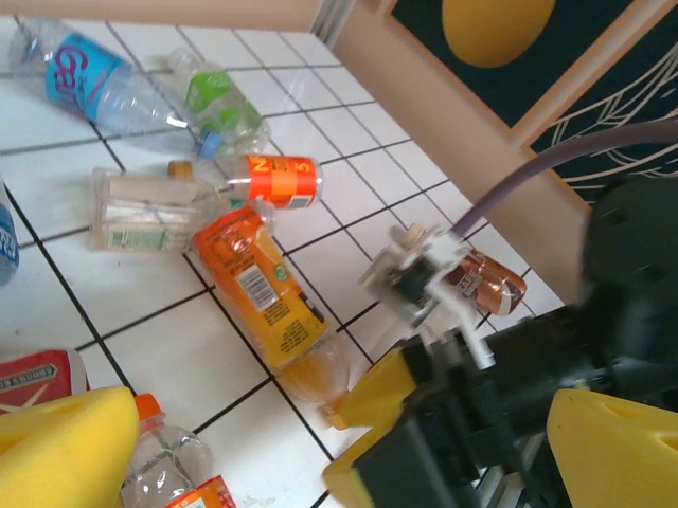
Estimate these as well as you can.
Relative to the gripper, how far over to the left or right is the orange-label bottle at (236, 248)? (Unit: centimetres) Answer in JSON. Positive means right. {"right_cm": -8.0}
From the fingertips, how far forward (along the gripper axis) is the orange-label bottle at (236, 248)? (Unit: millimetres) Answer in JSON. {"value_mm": 223}
